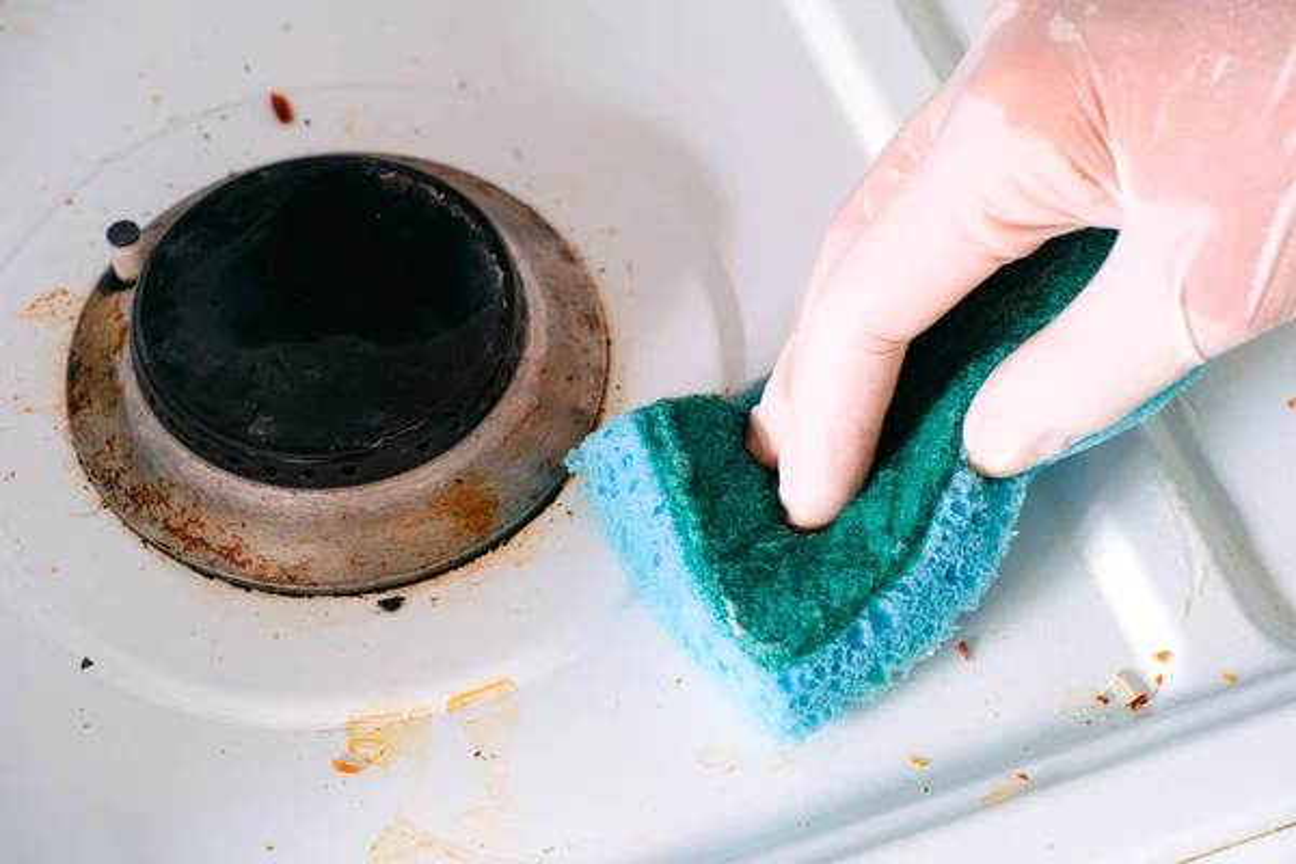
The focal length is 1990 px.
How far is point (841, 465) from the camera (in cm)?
35.6
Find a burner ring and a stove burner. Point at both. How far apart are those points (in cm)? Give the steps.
Burner ring: at (366, 510), depth ~ 36.9 cm
Stove burner: at (335, 372), depth ~ 36.3 cm
Difference across the image ~ 2.6 cm
Depth difference = 36.9 - 36.3 = 0.6 cm
Distance = sqrt(difference across the image**2 + depth difference**2) = sqrt(2.6**2 + 0.6**2) = 2.7 cm
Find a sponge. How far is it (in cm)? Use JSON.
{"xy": [854, 564], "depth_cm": 35.1}
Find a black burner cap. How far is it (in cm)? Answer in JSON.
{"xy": [327, 320], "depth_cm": 36.6}
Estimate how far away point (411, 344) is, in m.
0.367
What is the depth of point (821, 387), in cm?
34.8
